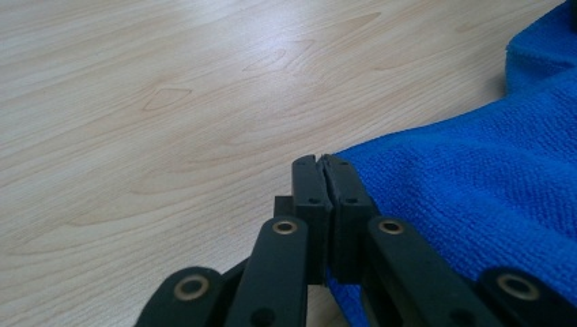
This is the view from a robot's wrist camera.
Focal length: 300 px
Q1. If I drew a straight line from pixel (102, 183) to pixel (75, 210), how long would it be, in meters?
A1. 0.017 meters.

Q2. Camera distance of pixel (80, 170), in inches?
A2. 6.0 inches.

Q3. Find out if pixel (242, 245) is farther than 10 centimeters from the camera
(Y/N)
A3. Y.

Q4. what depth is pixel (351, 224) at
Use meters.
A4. 0.078 meters.

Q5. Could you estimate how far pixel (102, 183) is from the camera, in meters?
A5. 0.149 meters.

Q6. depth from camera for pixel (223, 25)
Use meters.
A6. 0.229 meters.

